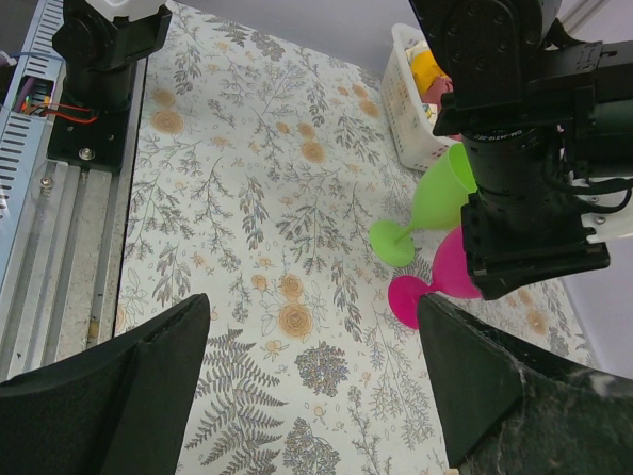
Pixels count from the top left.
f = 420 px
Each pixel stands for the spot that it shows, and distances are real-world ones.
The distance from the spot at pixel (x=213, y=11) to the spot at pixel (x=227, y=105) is 258 millimeters.
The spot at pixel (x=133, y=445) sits 87 millimeters from the camera.
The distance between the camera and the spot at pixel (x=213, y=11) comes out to 721 millimeters.
